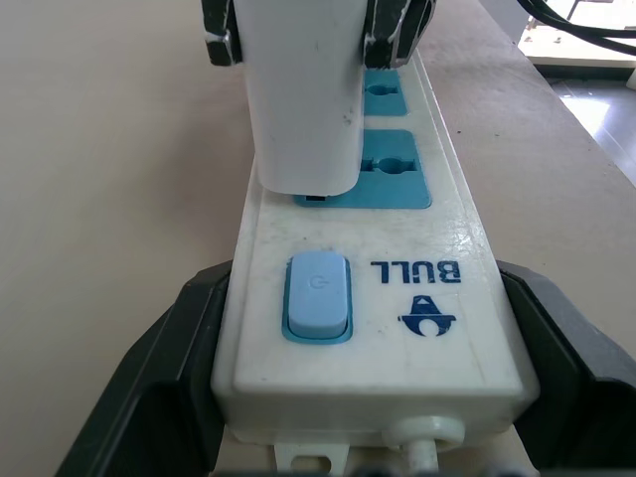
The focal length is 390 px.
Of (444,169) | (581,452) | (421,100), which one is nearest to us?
(581,452)

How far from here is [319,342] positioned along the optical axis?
72 mm

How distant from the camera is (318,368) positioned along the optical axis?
0.068m

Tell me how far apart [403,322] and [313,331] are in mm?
18

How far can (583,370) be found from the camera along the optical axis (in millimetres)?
59

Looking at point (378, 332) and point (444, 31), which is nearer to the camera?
point (378, 332)

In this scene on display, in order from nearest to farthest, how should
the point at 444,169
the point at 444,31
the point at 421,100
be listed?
the point at 444,169
the point at 421,100
the point at 444,31

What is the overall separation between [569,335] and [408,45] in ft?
0.189

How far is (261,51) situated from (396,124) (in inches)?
2.53

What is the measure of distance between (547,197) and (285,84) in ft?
0.394

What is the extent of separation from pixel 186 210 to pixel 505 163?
12.6 centimetres

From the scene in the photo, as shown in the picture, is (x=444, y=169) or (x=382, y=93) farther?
(x=382, y=93)

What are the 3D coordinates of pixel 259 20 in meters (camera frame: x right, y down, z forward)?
(-0.009, -0.036, 0.063)

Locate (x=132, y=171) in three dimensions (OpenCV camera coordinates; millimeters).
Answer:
(-72, -27, 150)

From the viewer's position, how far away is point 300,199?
9.7 centimetres

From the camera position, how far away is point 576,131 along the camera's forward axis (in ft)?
0.574

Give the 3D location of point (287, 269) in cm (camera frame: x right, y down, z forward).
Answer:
(-0.6, 0.6, 8.2)

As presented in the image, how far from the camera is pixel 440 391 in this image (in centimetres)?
6.7

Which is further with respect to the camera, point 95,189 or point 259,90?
point 95,189

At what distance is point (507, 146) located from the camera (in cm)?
16.8

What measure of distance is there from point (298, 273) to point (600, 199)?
13.0cm

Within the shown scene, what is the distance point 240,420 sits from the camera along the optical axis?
0.074 metres

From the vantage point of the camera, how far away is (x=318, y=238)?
0.291 feet
